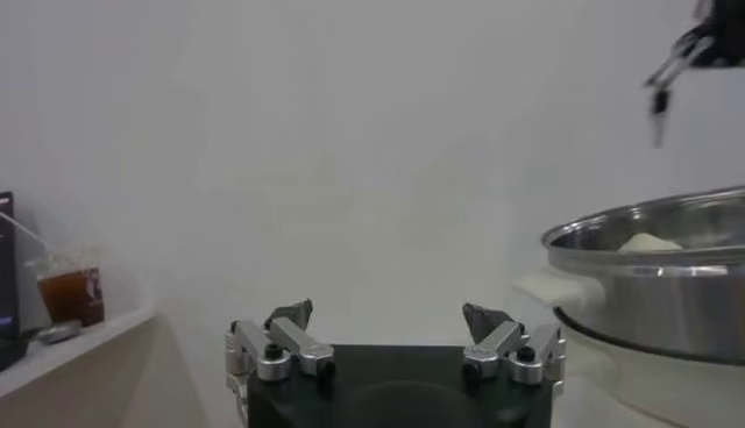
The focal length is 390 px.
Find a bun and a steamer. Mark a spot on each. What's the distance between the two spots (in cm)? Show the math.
Bun: at (648, 241), depth ≈ 41.3 cm
Steamer: at (652, 279), depth ≈ 26.9 cm
Gap across the image ≈ 10.4 cm
Depth gap = 41.3 − 26.9 = 14.4 cm
Total distance = √(gap across the image² + depth gap²) = √(10.4² + 14.4²) = 17.8 cm
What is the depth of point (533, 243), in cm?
70.3
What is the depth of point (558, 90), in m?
0.69
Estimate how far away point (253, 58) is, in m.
0.67
